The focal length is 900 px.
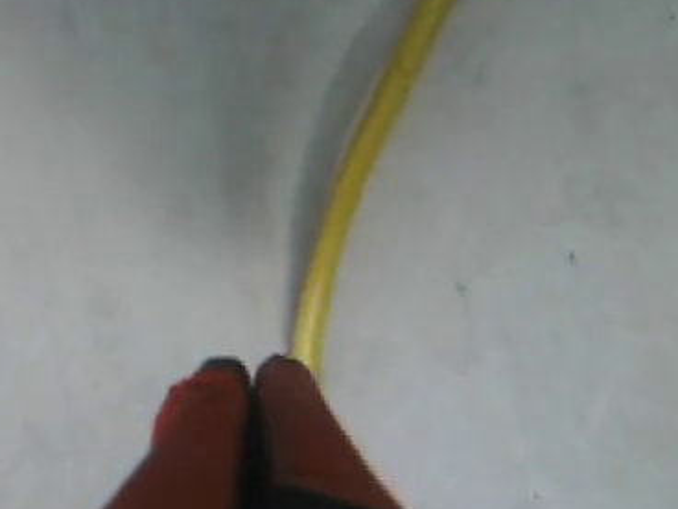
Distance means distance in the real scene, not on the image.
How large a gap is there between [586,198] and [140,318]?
77 millimetres

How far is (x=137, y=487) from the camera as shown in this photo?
0.083m

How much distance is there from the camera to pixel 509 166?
151 millimetres

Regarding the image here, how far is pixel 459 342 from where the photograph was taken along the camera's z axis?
156mm

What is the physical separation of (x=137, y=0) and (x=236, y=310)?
5.5 cm

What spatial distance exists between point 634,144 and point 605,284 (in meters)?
0.023

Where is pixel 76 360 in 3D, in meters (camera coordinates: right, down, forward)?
(-0.046, 0.018, 0.156)

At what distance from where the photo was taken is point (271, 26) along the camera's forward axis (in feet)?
0.484

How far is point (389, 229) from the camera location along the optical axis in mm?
153

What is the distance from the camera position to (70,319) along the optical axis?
6.10 inches

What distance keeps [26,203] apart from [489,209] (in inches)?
3.08

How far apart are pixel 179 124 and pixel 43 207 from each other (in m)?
0.028

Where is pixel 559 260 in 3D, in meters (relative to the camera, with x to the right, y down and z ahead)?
(0.036, 0.001, 0.154)

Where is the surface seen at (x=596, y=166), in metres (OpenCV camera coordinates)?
(0.041, -0.014, 0.152)

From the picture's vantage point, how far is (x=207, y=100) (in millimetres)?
149

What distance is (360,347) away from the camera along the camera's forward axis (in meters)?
0.156

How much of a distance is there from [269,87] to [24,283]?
2.14 inches

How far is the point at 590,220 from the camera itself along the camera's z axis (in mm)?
153
